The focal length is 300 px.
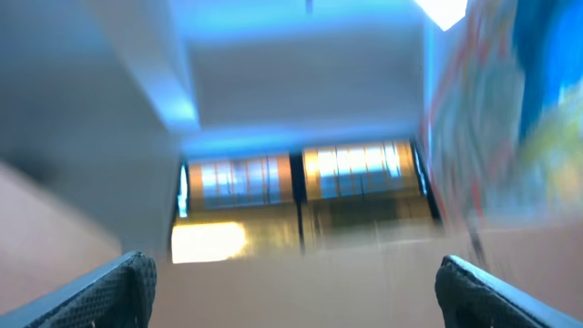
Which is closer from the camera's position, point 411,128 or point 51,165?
point 51,165

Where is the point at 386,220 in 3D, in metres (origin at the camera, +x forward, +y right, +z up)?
(2.909, 0.925, -0.551)

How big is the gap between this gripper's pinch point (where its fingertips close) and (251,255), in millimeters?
796

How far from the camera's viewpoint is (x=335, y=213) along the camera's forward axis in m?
2.96

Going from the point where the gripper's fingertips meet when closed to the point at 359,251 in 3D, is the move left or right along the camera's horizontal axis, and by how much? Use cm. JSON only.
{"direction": "right", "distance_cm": 18.9}

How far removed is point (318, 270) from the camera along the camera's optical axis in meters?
0.82

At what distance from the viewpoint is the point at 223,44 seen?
8.751ft

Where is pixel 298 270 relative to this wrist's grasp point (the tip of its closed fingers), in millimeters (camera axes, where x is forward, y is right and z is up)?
(728, 17, -259)

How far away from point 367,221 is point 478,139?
1222mm

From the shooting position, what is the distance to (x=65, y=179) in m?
2.60

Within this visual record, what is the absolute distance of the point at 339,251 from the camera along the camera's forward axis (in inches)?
32.93

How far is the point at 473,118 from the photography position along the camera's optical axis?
225.7 centimetres

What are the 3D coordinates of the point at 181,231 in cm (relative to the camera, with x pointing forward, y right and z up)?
(289.9, -108.9, -65.7)

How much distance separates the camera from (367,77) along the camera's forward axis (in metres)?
2.97

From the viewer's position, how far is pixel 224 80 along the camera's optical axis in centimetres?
289.9

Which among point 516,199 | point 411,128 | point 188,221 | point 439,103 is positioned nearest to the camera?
point 516,199

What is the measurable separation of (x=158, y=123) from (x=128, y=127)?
10.42 inches

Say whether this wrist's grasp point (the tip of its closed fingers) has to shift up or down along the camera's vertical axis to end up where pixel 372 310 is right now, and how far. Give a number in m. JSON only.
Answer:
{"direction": "down", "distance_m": 0.345}

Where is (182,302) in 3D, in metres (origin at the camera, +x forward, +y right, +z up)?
(0.809, -0.303, -0.377)

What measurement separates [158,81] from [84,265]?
1.96 m

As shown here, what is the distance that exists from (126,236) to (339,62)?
250.0 cm

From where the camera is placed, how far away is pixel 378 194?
3.01m

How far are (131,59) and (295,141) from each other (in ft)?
5.38

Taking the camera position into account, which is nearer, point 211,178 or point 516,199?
point 516,199

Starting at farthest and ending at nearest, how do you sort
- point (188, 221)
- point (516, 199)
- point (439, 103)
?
point (188, 221)
point (439, 103)
point (516, 199)

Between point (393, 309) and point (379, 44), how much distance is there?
2.59 meters

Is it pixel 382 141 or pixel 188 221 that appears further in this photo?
pixel 382 141
